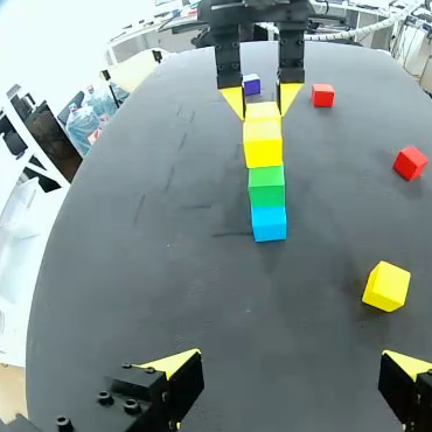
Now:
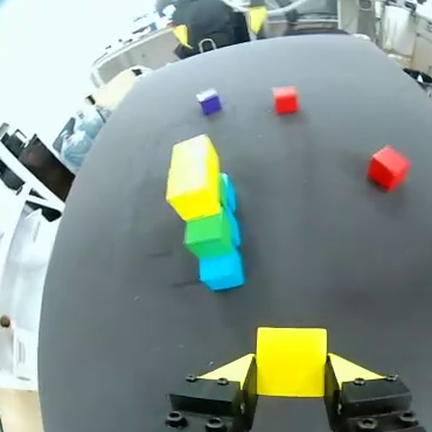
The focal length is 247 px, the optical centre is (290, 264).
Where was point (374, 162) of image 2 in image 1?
[400, 156]
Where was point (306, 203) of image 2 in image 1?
[342, 180]
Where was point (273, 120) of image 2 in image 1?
[310, 110]
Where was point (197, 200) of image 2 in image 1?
[269, 150]
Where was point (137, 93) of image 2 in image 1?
[169, 69]
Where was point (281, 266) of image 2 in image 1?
[321, 228]
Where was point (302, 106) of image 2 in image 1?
[336, 103]
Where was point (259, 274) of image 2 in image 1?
[301, 232]
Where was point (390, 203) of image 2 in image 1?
[411, 193]
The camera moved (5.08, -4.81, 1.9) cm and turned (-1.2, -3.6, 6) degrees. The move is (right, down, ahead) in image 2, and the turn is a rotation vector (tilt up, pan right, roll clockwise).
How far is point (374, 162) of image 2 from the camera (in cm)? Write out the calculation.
Match in image 1: (400, 156)
Lens distortion: too large to triangulate
Estimated depth ≈ 23.1 cm
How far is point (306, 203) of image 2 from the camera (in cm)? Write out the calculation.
Match in image 1: (342, 180)
Lens distortion: too large to triangulate
Estimated depth ≈ 24.7 cm
